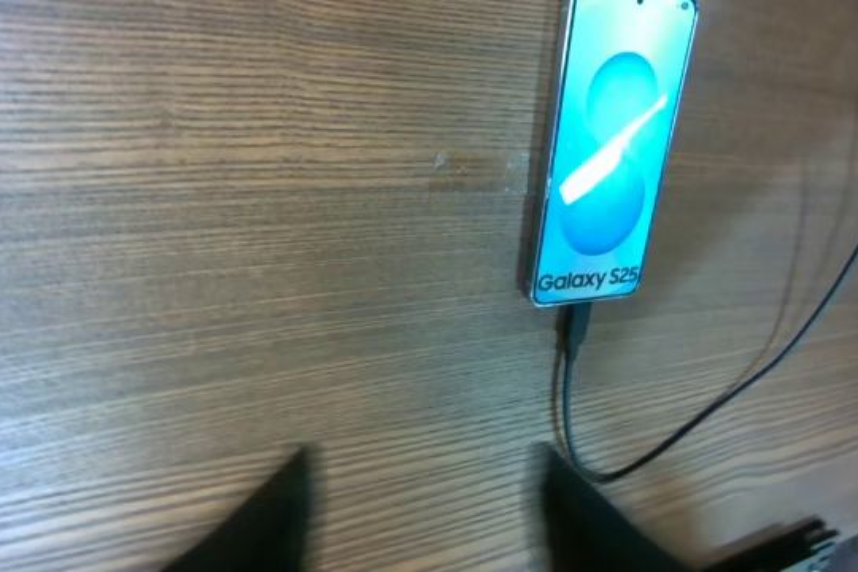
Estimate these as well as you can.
The three-part move needed to put the fingertips on the phone @ <628, 37> is 9 cm right, 7 cm up and 18 cm forward.
